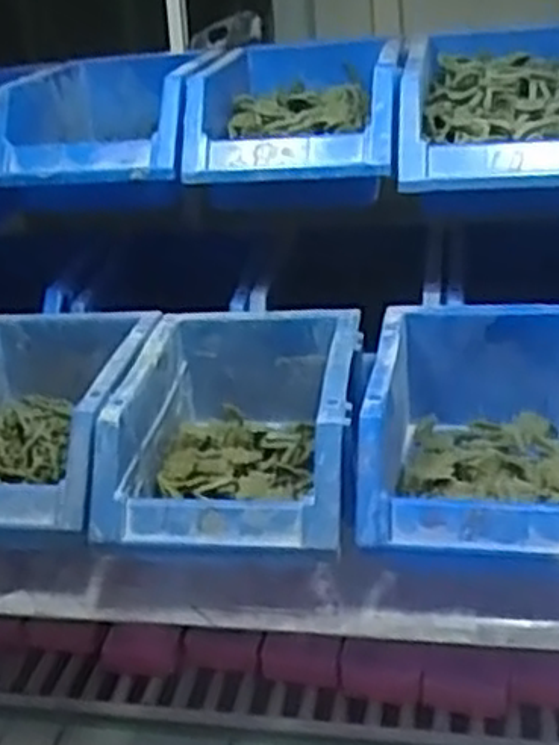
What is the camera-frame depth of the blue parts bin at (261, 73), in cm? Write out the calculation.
Opposite edges: (182, 123), (394, 123)
Physical size across the line of sight ≈ 13.7 cm
Size in pixels = 394 - 182 = 212 px
Focal length ≈ 980 px
Depth = focal length · physical size / size in pixels = 980 · 13.7 / 212 = 63.3 cm
